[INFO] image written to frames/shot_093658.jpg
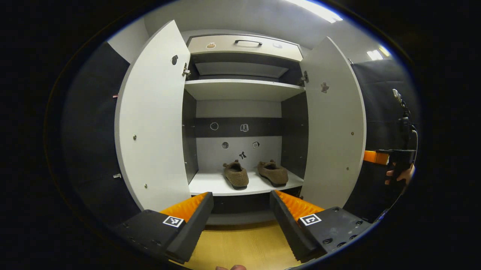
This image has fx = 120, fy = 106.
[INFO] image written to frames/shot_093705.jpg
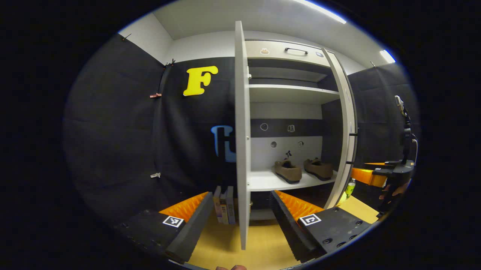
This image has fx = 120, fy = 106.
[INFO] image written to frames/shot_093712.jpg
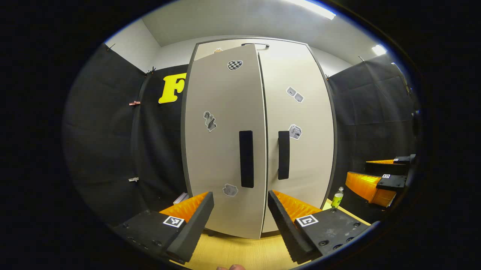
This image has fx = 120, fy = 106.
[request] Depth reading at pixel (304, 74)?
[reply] Roughly 11.6 inches
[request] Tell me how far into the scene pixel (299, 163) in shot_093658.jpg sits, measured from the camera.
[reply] Roughly 20.1 inches
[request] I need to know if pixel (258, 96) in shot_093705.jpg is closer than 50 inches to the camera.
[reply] Yes
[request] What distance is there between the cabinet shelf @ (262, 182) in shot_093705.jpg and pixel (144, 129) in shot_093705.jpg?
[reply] Roughly 36.3 inches
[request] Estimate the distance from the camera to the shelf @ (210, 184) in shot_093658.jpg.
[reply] Roughly 18.4 inches
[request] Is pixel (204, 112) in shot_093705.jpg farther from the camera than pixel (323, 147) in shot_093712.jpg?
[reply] Yes
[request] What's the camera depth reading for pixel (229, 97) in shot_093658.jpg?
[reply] Roughly 24.8 inches
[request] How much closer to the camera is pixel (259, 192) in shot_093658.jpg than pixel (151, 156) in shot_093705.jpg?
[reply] 13.8 inches
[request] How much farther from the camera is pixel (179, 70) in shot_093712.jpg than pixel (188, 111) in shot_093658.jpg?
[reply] 16.8 inches
